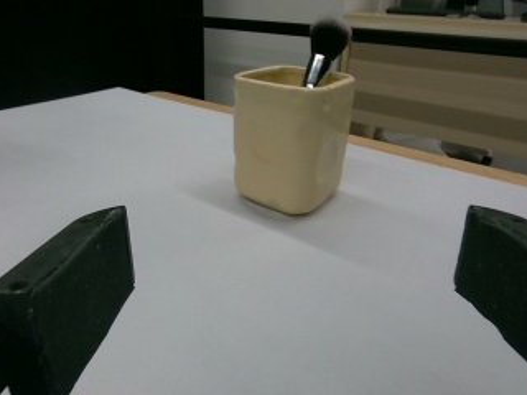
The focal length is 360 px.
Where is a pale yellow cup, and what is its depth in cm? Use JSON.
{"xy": [290, 117], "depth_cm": 26.3}
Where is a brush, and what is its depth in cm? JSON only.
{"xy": [330, 30], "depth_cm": 29.0}
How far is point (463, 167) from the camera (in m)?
0.47
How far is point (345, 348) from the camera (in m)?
0.19
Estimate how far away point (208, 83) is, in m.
1.93
